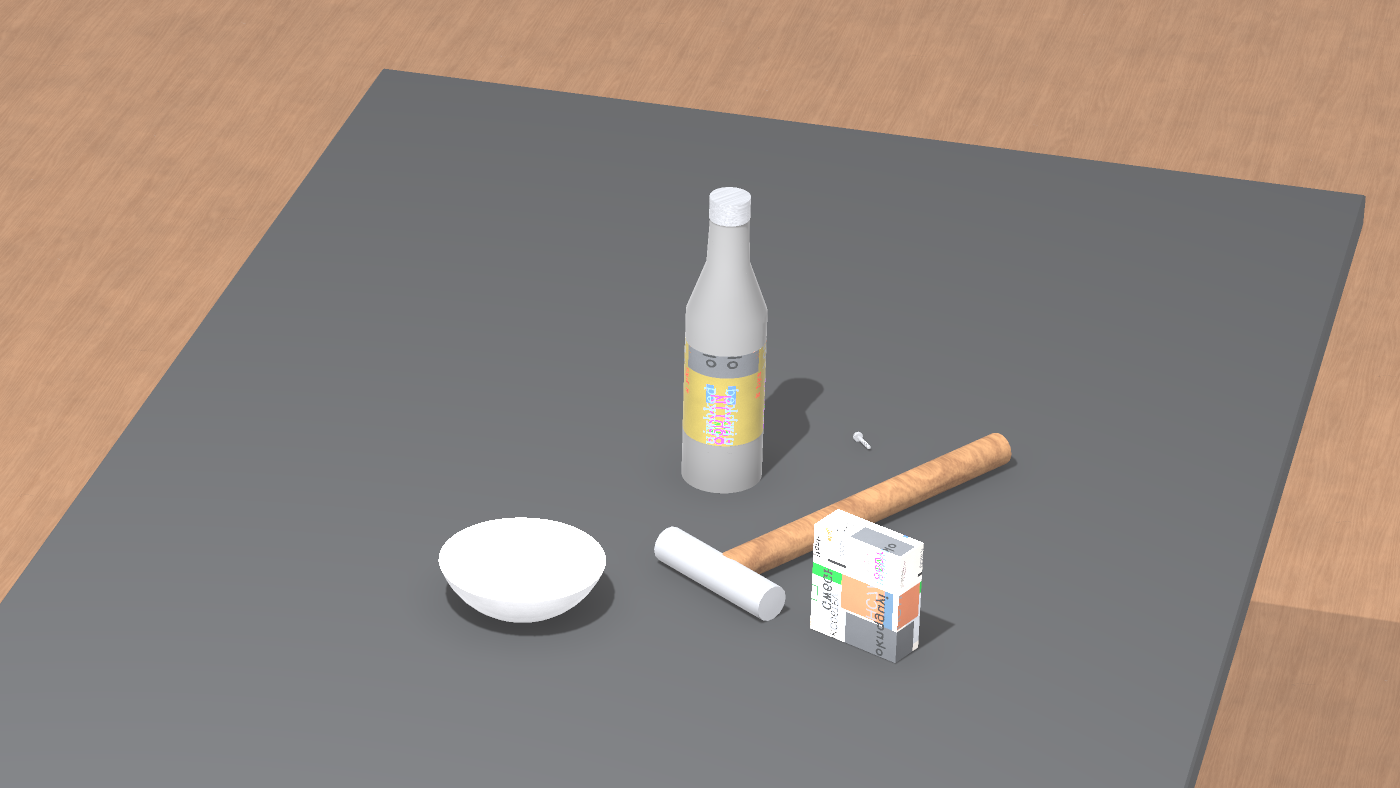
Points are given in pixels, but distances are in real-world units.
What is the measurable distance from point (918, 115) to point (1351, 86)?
0.560m

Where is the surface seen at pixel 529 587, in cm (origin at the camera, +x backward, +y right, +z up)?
(-370.7, -12.2, -13.8)

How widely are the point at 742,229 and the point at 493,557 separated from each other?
0.299 metres

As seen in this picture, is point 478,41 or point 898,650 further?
point 478,41

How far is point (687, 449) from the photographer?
3.840m

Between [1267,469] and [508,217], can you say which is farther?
[508,217]

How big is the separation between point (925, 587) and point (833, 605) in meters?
0.104

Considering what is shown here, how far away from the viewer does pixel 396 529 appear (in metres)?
3.782

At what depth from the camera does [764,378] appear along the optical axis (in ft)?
12.535

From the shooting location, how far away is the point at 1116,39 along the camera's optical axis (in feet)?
21.708

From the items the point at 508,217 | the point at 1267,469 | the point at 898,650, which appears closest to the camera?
the point at 898,650

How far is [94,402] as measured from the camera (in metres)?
5.708

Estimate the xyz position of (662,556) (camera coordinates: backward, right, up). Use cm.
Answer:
(-373.6, -2.7, -11.7)

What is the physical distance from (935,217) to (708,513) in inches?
20.79

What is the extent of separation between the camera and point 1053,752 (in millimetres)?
3539

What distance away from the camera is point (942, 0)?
6.709 m

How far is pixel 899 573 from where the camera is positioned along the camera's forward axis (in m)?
3.600
